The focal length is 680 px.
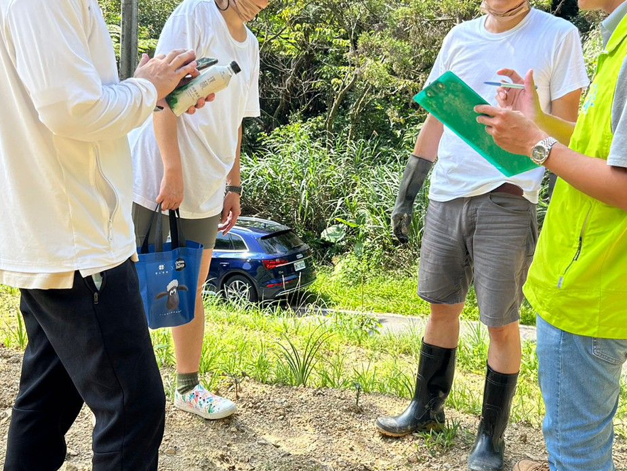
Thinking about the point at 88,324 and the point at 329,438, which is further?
the point at 329,438

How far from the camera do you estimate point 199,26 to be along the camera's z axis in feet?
8.78

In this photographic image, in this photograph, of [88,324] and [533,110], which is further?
[533,110]

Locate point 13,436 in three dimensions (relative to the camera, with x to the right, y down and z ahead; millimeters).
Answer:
(-853, 569, 1992)

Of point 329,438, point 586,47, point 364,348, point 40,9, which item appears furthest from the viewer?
point 586,47

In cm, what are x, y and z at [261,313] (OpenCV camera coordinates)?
(-48, 73, 644)

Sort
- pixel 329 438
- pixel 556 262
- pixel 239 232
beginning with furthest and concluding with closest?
pixel 239 232 > pixel 329 438 > pixel 556 262

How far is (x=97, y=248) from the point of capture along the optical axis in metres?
1.71

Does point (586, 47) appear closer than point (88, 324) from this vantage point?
No

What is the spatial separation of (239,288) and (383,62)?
574 centimetres

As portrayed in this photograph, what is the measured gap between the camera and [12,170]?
5.52 ft

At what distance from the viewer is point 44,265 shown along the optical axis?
1.68m

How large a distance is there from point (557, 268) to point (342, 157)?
11397 millimetres

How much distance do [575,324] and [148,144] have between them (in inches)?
70.3

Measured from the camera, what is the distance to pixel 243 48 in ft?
9.38

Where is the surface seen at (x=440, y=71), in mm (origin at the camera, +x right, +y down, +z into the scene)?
(534, -690, 2796)

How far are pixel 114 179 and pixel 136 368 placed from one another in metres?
0.49

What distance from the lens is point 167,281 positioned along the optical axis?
2.62 m

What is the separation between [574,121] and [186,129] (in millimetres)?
1550

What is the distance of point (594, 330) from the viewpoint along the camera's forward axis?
1700mm

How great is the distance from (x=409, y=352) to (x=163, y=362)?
6.63 ft

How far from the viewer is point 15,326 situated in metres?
4.20

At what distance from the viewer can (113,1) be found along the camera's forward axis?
16891mm
